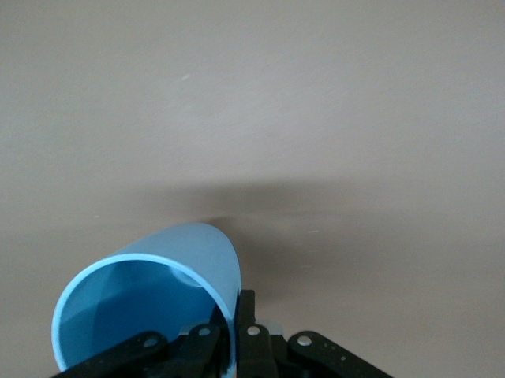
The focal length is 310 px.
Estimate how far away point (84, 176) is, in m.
0.27
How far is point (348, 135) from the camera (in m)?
0.27
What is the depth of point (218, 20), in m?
0.25
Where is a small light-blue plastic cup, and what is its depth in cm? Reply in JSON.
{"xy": [163, 283], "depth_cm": 21.0}
